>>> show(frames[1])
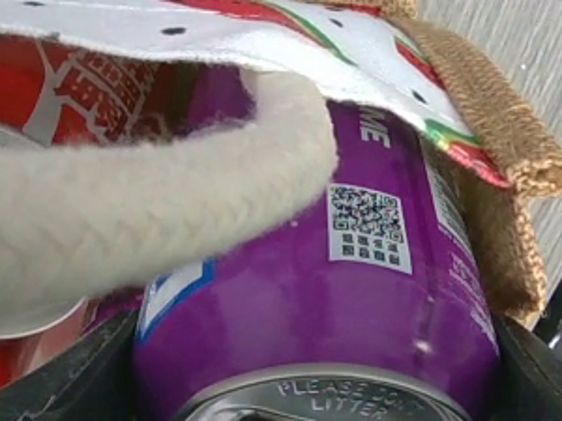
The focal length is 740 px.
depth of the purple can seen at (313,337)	9.9cm.
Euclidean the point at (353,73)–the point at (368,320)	4.7cm.
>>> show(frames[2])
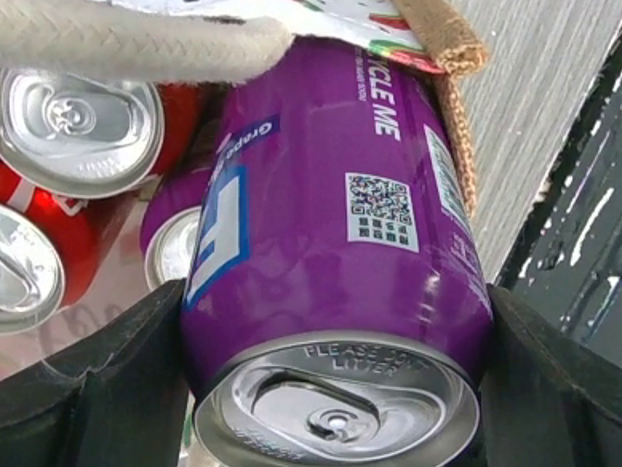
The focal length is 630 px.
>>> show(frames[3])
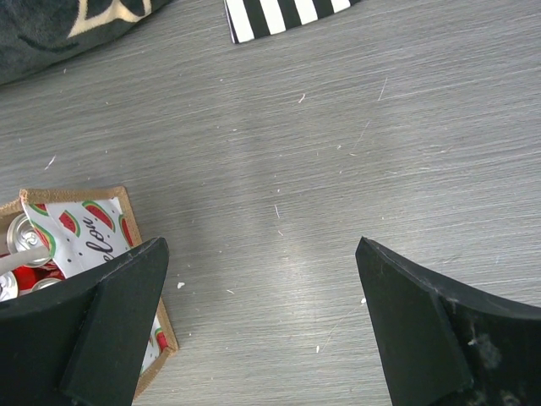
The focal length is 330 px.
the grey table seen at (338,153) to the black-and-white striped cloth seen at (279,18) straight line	17.2cm.
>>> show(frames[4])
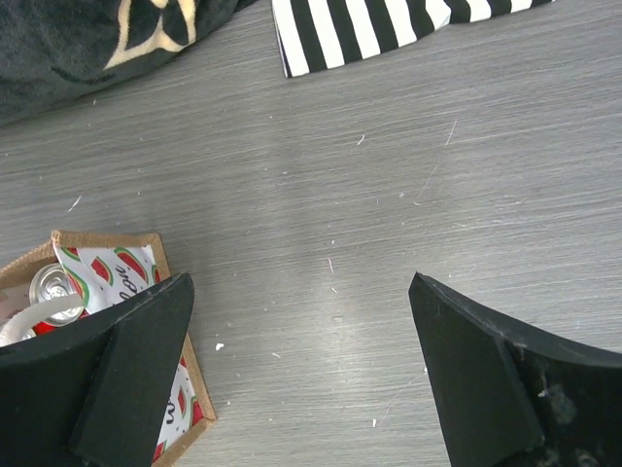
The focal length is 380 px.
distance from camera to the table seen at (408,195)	39.6cm.
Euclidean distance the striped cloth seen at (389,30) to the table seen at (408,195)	17.2cm.
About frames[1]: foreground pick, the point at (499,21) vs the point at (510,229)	The point at (510,229).
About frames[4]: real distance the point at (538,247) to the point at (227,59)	38.5cm.
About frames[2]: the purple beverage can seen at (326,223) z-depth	11.1cm.
